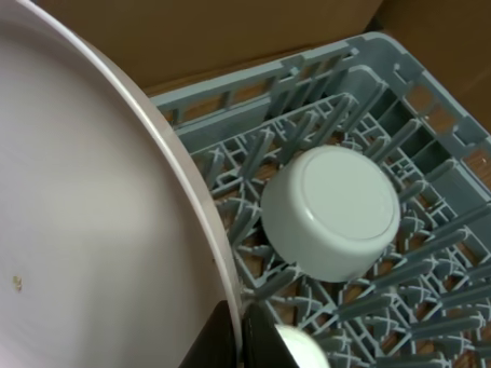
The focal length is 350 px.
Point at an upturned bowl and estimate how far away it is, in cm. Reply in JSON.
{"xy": [335, 210], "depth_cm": 26.4}
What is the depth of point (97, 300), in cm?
12.2
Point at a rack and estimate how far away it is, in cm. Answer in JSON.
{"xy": [458, 162], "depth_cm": 37.2}
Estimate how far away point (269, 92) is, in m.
0.34
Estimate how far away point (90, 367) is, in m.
0.13
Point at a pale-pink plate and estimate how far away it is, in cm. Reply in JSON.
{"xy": [25, 216], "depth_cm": 12.0}
